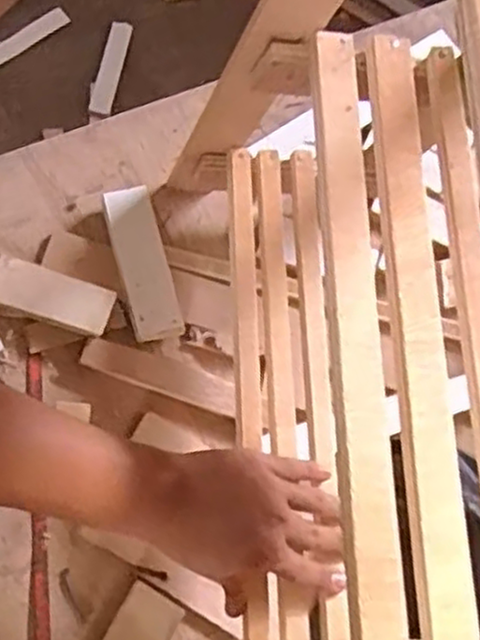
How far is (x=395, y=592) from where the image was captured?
0.418 meters

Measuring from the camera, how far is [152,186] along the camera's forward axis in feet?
2.434

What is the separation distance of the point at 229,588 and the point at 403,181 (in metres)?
0.320

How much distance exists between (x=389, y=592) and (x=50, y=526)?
1.070ft

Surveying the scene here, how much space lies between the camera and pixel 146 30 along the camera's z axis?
1659 mm

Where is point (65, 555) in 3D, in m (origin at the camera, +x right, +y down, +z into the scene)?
(-0.152, 0.201, 0.630)

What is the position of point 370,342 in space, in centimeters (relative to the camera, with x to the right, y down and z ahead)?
(7.4, 1.2, 44.1)

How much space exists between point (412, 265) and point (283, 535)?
20.7 centimetres

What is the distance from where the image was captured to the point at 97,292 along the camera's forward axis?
65.7cm

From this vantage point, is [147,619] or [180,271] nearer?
[147,619]

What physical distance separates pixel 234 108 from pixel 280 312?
0.174 meters

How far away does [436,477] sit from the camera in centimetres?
44.0

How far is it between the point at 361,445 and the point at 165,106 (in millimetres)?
471

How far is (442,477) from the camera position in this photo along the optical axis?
1.444 feet

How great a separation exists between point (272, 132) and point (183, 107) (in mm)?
98

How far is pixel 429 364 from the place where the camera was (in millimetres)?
454

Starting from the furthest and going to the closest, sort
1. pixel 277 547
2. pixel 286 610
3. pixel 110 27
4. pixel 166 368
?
1. pixel 110 27
2. pixel 166 368
3. pixel 286 610
4. pixel 277 547

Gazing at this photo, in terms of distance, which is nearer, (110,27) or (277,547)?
(277,547)

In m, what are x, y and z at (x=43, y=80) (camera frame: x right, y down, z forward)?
(-0.429, -0.526, 1.522)

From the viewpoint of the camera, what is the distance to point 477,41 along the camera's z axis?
1.084 feet

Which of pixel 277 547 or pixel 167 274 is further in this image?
pixel 167 274

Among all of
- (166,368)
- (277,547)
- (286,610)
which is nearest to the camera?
(277,547)

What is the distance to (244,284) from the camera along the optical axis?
2.086 ft
